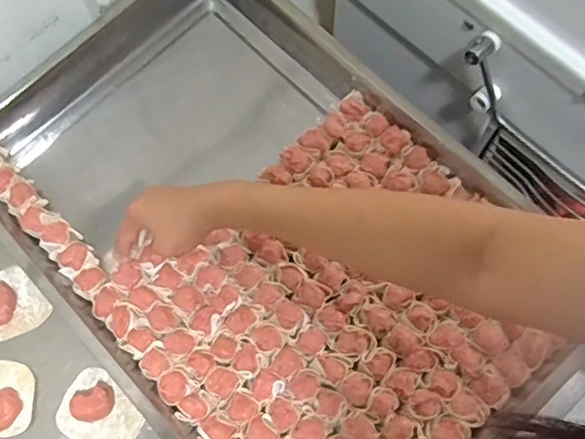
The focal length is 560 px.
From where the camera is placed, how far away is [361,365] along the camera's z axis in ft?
1.662

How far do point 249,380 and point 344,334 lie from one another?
9.9cm

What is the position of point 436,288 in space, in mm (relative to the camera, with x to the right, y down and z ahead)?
(99, 49, 384)

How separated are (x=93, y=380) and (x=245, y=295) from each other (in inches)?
6.81

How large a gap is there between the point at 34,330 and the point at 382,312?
350 mm

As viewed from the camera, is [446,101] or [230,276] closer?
[230,276]

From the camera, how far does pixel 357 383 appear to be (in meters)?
0.486

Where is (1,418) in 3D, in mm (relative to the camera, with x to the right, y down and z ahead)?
(-279, 191, 505)

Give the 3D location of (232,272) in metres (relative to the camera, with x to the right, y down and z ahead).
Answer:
(-0.059, 0.053, 0.539)

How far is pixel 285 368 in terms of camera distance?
49.8cm

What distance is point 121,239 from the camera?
52.4 centimetres

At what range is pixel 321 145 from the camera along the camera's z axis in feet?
1.926

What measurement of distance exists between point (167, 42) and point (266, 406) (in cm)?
43.9

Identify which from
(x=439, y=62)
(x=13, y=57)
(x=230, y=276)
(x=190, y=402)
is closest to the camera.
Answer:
(x=190, y=402)

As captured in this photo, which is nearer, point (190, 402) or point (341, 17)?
point (190, 402)

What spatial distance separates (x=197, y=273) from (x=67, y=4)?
0.346m

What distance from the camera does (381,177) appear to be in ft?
1.872

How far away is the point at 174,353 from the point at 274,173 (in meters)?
0.204

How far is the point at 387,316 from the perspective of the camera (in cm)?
51.5

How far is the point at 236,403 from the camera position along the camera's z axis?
0.491m

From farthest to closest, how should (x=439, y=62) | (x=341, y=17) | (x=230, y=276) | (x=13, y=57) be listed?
(x=341, y=17) → (x=439, y=62) → (x=13, y=57) → (x=230, y=276)

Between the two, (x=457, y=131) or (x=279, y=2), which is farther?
(x=457, y=131)

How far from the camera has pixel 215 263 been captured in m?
0.545
